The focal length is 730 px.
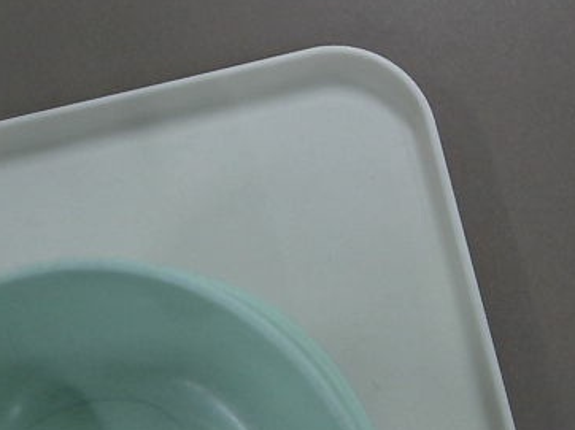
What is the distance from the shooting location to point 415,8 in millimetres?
256

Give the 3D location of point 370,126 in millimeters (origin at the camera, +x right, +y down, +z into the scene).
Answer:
(29, -31, 251)

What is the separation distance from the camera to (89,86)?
0.268 meters

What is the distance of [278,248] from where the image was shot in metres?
0.249

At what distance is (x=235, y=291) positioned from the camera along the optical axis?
0.245 m

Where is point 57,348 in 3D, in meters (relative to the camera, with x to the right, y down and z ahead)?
(-0.065, 0.037, 0.214)

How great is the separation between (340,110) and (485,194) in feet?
0.187

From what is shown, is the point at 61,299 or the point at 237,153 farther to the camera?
the point at 237,153

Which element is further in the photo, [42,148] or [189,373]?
[42,148]

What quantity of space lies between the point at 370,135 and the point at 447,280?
0.055 m

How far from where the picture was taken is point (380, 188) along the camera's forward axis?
0.248 m

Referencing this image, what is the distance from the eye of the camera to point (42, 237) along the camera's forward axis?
10.24 inches

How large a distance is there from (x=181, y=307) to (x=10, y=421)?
6.3 cm

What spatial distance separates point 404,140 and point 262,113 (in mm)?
50

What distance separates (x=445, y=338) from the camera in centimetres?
23.9

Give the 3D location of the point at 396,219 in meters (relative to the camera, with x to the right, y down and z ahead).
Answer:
(0.037, 0.002, 0.246)

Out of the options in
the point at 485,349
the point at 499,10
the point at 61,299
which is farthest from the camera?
the point at 499,10

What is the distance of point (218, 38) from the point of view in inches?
10.39

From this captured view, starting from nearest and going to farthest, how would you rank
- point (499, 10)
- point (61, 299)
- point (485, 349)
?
point (61, 299)
point (485, 349)
point (499, 10)

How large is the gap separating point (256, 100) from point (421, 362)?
0.343 feet

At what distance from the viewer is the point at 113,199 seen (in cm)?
25.9

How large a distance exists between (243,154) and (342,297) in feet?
0.195

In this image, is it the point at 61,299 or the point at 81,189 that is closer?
the point at 61,299
